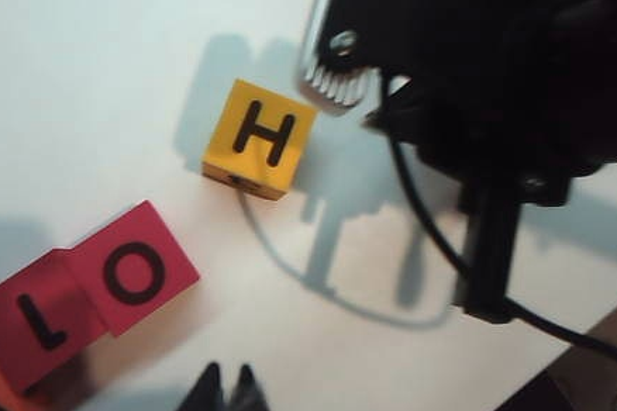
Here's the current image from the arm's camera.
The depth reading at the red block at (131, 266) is 33.2 centimetres.
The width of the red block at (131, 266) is 5.0 centimetres.
